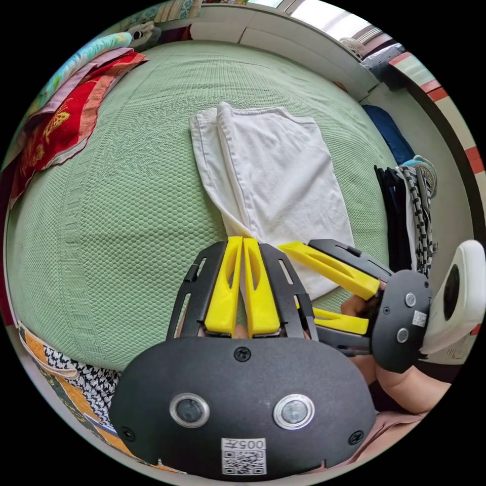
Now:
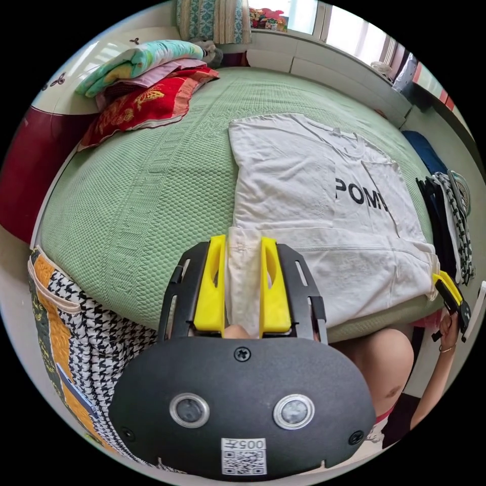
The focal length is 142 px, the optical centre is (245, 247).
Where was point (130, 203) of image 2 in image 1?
[65, 283]
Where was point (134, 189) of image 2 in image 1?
[62, 265]
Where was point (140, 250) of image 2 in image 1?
[95, 329]
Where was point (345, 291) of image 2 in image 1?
hidden
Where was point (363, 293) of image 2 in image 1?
hidden
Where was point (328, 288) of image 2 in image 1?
hidden
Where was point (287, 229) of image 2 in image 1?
hidden
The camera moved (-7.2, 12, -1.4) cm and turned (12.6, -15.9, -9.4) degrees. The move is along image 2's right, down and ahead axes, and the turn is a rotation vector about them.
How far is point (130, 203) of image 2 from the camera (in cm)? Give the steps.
Match in image 1: (65, 283)
Lens distortion: too large to triangulate
Depth ≈ 19.1 cm
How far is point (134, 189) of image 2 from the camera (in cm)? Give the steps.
Match in image 1: (62, 265)
Lens distortion: too large to triangulate
Depth ≈ 19.8 cm
